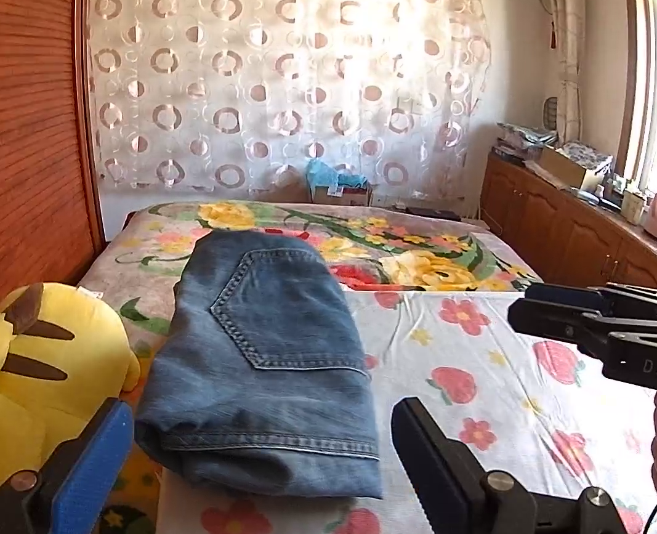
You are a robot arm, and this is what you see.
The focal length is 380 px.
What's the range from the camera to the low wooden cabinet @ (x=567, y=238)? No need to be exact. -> Somewhere near 156 cm.
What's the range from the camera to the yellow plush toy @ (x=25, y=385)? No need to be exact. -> Somewhere near 32 cm.
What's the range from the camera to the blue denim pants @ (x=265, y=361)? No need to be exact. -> Somewhere near 24 cm.
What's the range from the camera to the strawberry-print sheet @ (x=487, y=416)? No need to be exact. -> Somewhere near 30 cm.
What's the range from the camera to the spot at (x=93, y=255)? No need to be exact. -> Somewhere near 102 cm.
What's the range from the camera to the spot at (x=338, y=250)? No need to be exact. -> Somewhere near 116 cm.
